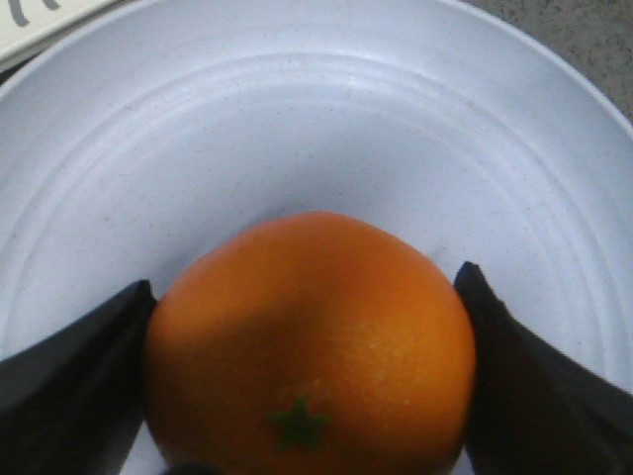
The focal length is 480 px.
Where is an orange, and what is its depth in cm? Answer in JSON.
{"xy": [311, 346], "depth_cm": 8.2}
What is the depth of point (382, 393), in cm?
8.0
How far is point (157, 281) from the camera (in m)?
0.154
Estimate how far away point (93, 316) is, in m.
0.090
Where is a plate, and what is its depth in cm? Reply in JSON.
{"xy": [183, 123], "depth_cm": 16.6}
